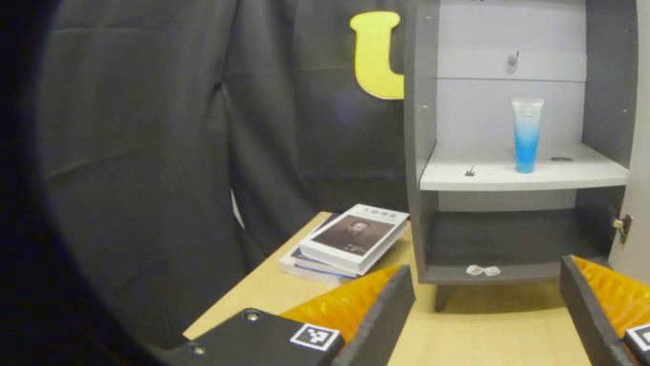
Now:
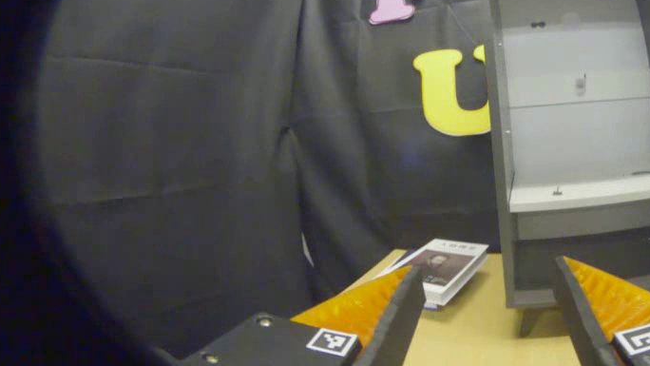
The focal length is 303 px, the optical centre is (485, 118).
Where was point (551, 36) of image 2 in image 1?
[490, 10]
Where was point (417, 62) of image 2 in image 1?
[354, 21]
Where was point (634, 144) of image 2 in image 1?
[559, 126]
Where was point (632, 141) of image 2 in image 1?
[557, 123]
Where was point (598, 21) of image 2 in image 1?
[541, 0]
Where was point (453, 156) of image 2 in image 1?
[381, 118]
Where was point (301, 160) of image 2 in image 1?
[233, 119]
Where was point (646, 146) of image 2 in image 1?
[571, 130]
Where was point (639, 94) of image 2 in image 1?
[571, 78]
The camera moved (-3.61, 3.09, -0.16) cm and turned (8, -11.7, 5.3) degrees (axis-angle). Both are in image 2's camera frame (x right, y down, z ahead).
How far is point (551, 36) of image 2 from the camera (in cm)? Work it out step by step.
Same point in image 1: (490, 10)
Lens distortion: too large to triangulate
Depth by eye ~ 80.1 cm
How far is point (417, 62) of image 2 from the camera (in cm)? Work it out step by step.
Same point in image 1: (354, 21)
Lens distortion: too large to triangulate
Depth by eye ~ 109.8 cm
